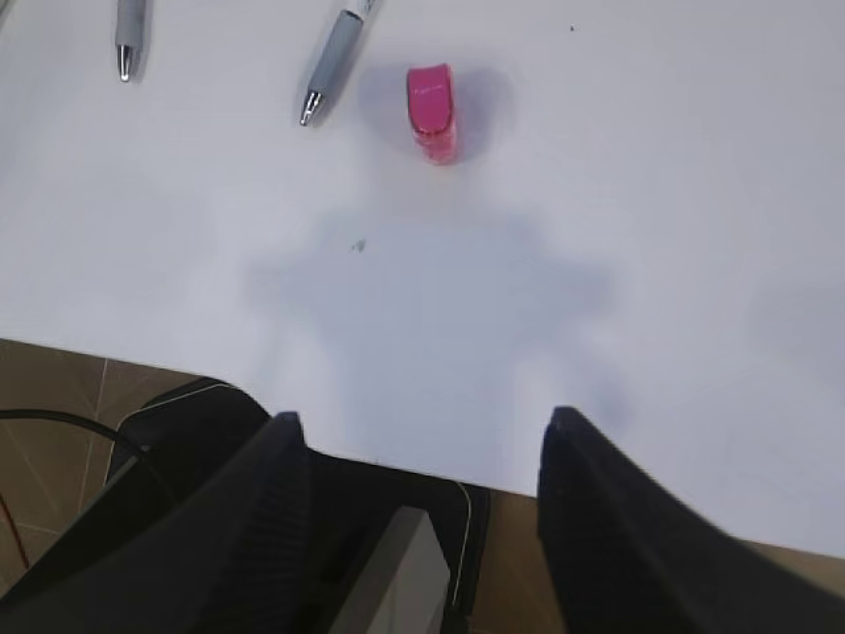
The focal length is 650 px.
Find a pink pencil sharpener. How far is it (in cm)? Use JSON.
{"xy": [429, 85], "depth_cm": 27.2}
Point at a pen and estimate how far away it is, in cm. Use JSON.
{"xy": [347, 27], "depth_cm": 30.1}
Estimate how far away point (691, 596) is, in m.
0.07
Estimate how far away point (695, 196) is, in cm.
28.6
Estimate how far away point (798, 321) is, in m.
0.28
